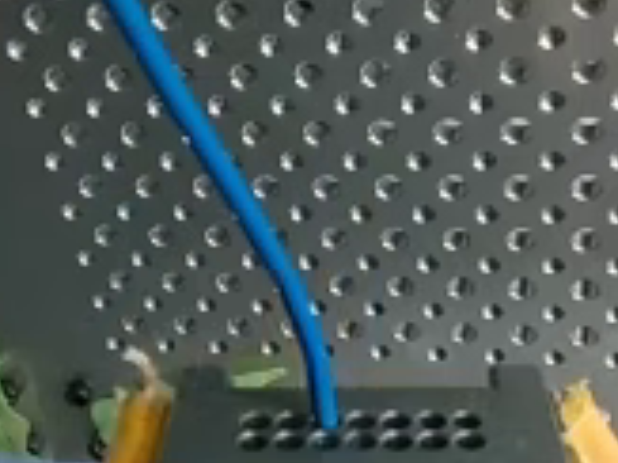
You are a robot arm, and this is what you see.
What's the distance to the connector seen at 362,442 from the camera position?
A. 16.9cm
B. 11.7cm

B.

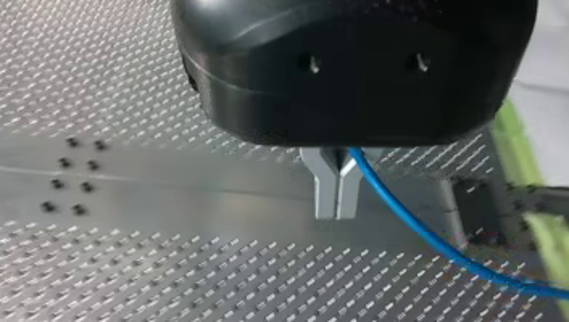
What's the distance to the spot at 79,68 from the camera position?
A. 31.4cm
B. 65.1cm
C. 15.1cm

B.

